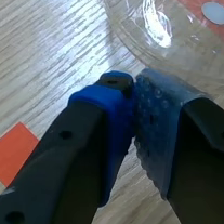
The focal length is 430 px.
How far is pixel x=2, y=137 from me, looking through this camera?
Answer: 15.7 cm.
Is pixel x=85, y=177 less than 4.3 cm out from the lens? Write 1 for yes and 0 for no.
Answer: 0
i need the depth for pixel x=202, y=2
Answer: 17.4 cm.
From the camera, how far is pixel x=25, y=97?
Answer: 16.2 cm.
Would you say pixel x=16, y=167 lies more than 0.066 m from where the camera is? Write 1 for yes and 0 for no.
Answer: 1
